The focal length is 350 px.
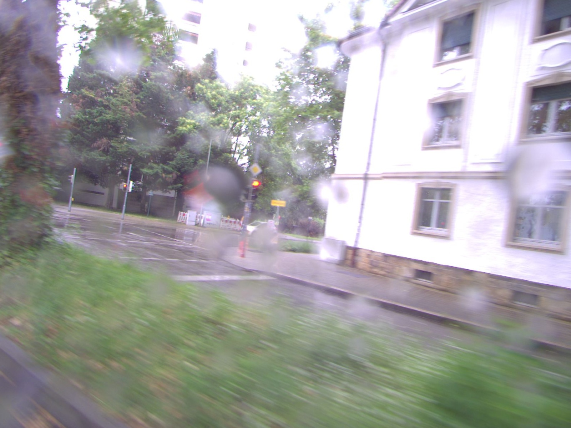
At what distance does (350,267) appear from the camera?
582 inches

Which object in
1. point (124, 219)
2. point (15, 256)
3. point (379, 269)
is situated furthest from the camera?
point (124, 219)

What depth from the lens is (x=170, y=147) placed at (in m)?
35.7

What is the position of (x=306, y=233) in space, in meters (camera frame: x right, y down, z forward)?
(3.38, 3.02, 56.18)

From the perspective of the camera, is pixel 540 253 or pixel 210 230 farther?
pixel 210 230

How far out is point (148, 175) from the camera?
32705mm

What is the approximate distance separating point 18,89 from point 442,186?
11.4m

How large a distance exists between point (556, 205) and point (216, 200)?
3605 cm

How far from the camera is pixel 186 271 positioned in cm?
926

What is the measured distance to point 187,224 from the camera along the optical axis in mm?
33813

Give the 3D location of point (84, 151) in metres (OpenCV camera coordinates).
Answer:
(-18.71, -5.60, 33.89)

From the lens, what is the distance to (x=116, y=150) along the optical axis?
33559 mm

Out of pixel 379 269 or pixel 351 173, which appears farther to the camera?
pixel 351 173

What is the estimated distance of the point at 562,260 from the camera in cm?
910

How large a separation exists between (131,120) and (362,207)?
27069 millimetres

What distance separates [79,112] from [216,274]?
32.4 m

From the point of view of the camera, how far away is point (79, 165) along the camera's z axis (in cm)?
3710

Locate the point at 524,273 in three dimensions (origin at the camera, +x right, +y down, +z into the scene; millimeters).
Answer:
(6846, 1627, 9727)

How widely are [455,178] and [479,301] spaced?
3922 millimetres

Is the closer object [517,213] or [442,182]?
[517,213]

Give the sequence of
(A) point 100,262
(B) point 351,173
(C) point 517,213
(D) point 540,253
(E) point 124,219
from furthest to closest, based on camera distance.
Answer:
(E) point 124,219 → (B) point 351,173 → (C) point 517,213 → (D) point 540,253 → (A) point 100,262

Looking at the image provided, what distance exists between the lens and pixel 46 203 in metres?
6.24

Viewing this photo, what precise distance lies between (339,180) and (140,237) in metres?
9.36
